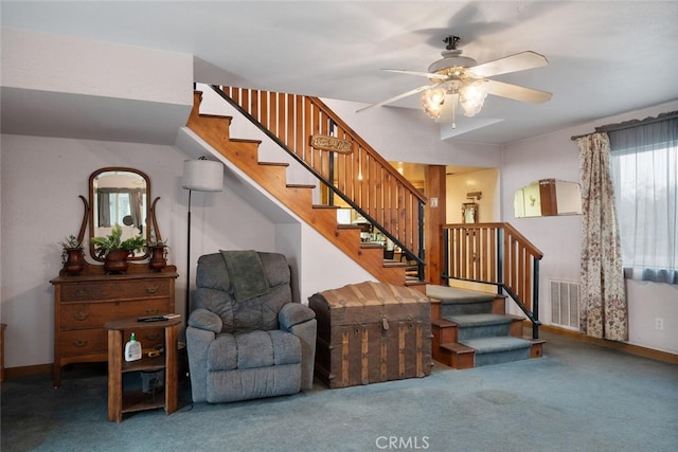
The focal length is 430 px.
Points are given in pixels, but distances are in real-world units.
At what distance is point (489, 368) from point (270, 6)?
3575 mm

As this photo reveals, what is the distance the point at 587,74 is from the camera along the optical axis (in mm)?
3564

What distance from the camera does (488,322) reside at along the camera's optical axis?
4566mm

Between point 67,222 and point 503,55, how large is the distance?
13.4ft

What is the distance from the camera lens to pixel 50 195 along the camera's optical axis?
4078 mm

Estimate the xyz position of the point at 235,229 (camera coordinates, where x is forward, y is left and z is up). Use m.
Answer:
(4.72, 1.12, -0.03)

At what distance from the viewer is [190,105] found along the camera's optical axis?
3133 millimetres

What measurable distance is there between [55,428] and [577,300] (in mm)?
5256

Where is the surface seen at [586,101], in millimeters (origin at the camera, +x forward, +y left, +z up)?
(4262, -2428, 1227)

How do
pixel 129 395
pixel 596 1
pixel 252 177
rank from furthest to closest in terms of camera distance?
pixel 252 177 → pixel 129 395 → pixel 596 1

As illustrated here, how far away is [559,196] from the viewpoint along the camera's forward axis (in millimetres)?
5184

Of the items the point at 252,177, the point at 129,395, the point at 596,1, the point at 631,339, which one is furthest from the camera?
the point at 631,339

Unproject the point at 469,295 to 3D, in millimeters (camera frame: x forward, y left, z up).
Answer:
(4824, -1454, -777)

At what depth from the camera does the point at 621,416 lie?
3.03 metres

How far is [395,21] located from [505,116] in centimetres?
266

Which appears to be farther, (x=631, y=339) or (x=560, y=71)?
(x=631, y=339)

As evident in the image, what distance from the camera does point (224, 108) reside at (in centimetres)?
490

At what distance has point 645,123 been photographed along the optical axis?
4410 mm

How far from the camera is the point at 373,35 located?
283 cm

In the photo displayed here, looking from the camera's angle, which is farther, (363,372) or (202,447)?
(363,372)

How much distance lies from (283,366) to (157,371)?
0.94m

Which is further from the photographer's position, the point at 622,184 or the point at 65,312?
the point at 622,184

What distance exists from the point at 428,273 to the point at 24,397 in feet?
15.0
